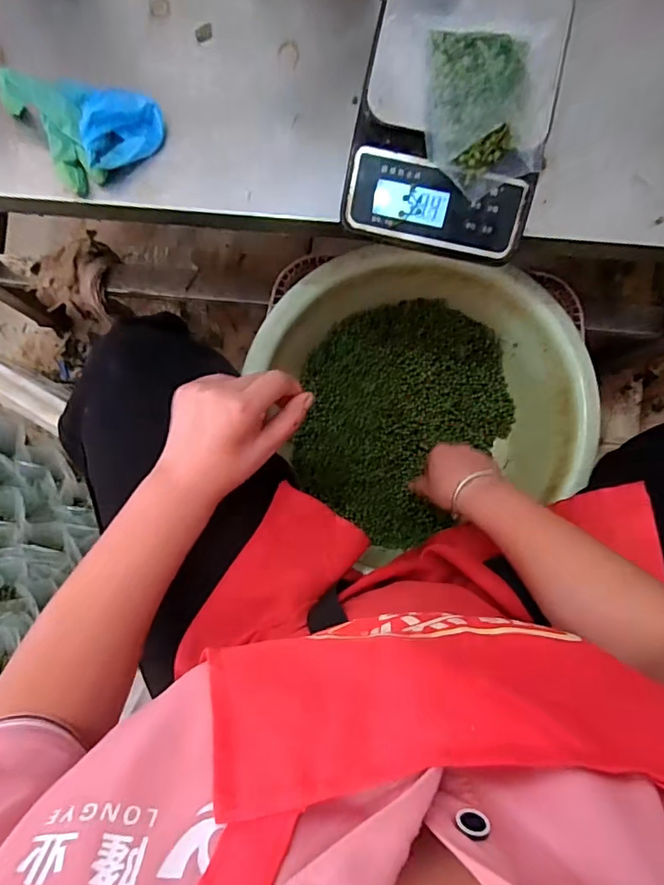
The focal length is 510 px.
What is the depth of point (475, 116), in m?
0.368
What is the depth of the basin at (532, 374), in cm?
61.6
